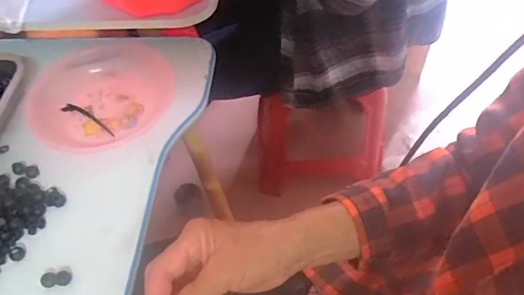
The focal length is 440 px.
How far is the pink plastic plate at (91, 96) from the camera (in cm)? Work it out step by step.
Edges: (26, 117), (175, 75)
Actual span ≈ 21.3 cm
Span in the image = √((175 − 26)² + (117 − 75)²) = 155 px
Depth = focal length × actual span ÷ span in the image = 440 × 21.3 ÷ 155 = 60.5 cm
